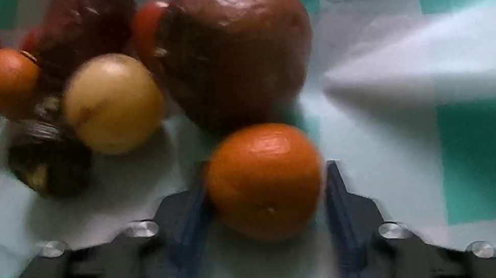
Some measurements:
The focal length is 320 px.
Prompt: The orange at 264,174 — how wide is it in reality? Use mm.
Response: 38

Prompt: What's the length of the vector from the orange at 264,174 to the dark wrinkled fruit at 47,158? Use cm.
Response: 9

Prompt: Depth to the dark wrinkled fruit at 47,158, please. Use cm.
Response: 10

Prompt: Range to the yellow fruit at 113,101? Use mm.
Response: 114

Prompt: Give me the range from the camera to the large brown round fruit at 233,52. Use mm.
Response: 104

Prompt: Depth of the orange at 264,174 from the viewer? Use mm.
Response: 94

